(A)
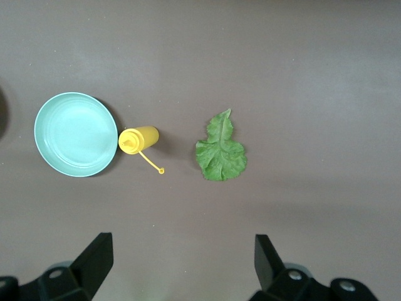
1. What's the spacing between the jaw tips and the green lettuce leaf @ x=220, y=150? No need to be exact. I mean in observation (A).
approx. 41 centimetres
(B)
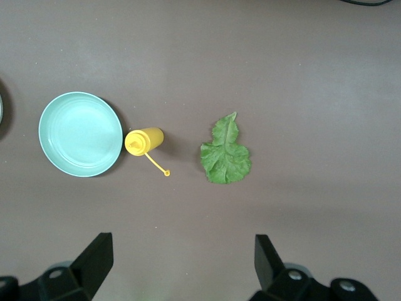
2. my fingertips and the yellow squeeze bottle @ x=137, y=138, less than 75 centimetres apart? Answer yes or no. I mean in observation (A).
yes
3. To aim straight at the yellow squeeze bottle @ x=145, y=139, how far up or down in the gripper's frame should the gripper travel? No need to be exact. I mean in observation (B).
up by 5 centimetres
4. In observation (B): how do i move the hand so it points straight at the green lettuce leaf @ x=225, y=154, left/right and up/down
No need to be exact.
right by 7 centimetres, up by 1 centimetre
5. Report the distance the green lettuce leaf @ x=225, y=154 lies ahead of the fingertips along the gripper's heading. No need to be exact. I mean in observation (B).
approx. 41 centimetres
